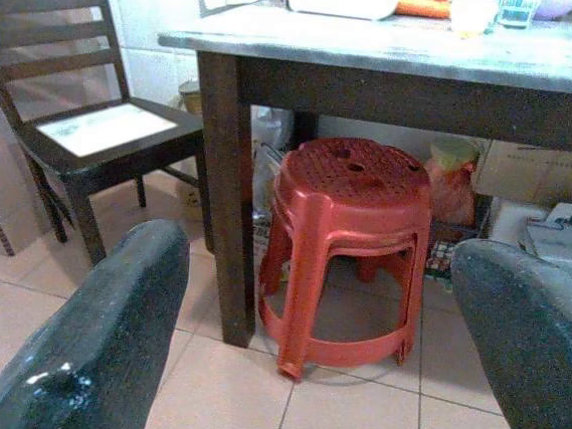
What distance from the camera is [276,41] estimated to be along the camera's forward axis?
0.538 m

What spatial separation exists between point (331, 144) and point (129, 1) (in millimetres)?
874

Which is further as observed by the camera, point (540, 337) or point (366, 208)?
point (366, 208)

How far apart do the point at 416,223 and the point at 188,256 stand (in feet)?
2.268

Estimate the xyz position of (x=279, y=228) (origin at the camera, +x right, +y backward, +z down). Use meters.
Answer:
(-0.013, -0.978, 0.033)

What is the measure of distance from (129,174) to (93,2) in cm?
54.6

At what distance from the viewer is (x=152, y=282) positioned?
0.076 m

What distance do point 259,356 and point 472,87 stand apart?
74.8 centimetres

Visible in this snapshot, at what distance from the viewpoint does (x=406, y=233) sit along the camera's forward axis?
28.92 inches

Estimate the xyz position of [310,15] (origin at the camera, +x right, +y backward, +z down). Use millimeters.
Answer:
(43, -724, -351)

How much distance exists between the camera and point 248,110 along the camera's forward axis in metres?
0.672

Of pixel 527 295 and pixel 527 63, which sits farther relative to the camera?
pixel 527 63

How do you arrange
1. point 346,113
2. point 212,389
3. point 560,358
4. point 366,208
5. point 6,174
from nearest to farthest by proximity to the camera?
point 560,358 → point 346,113 → point 366,208 → point 212,389 → point 6,174

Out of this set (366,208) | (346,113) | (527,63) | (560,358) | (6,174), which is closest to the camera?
(560,358)

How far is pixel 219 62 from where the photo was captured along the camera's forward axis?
0.596 metres

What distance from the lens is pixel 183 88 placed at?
1.287 m

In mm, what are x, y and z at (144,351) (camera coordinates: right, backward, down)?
(-25, -73, 24)

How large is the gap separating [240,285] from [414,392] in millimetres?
464

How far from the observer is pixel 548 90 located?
0.462 m

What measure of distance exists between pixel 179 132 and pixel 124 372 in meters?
0.988

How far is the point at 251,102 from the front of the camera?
2.076 ft

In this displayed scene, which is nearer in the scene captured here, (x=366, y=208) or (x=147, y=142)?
(x=366, y=208)

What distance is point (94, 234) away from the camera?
93.8cm
